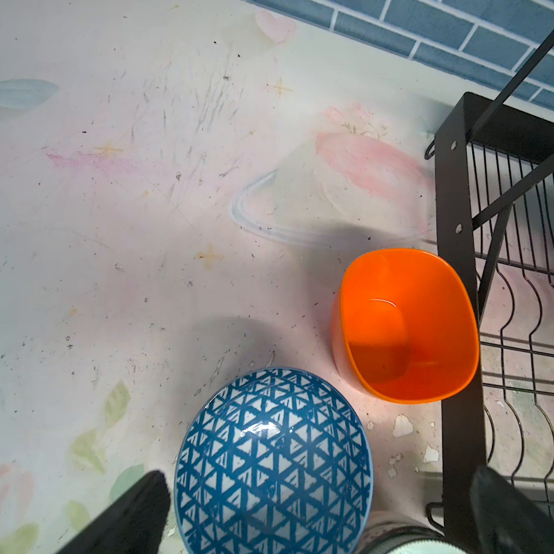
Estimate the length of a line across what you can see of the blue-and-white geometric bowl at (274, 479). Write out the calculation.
Physical size ≈ 11.6 cm
Edges: (178, 460), (371, 460)
Size in pixels = 371 - 178 = 193 px
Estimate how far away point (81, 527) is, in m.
0.213
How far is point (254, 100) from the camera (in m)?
0.352
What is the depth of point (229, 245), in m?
0.295
